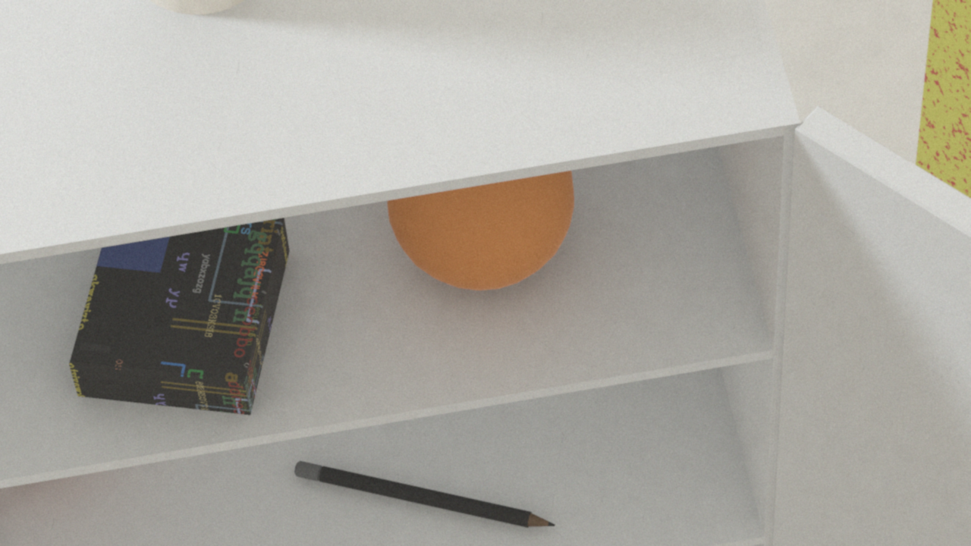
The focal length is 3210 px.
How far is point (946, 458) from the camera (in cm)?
125.0
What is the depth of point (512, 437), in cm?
143.7
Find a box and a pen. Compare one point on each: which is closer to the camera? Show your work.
Box: pixel (182, 318), depth ≈ 127.5 cm
Pen: pixel (419, 495), depth ≈ 141.4 cm
Compare the depths: 127.5 < 141.4
Closer: box
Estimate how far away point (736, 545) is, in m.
1.404
